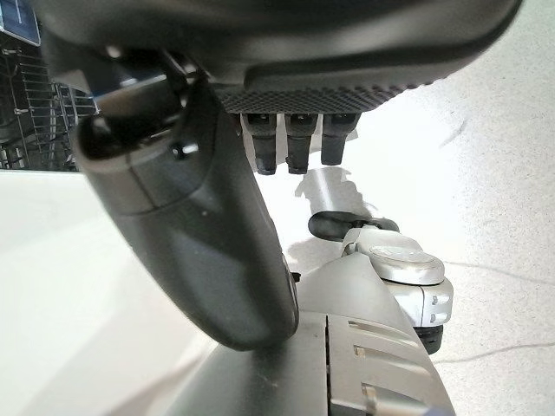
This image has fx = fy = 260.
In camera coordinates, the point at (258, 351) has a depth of 10.1 centimetres.
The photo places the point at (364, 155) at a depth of 60.8 centimetres.
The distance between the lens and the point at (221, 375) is 9.4 centimetres.
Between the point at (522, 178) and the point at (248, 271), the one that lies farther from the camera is the point at (522, 178).
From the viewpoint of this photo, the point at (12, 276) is 27.7 centimetres away.
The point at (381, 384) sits 9.1 centimetres from the camera.
